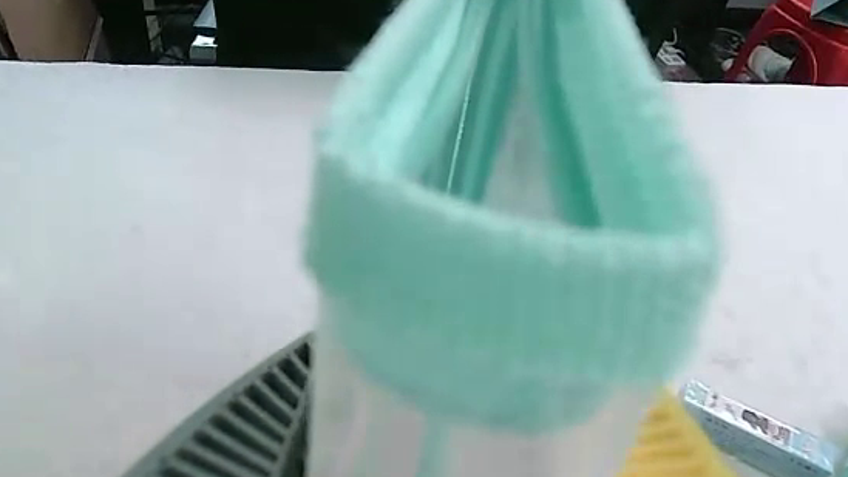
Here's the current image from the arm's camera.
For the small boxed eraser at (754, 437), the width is 2 cm.
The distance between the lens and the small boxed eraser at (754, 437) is 27 cm.
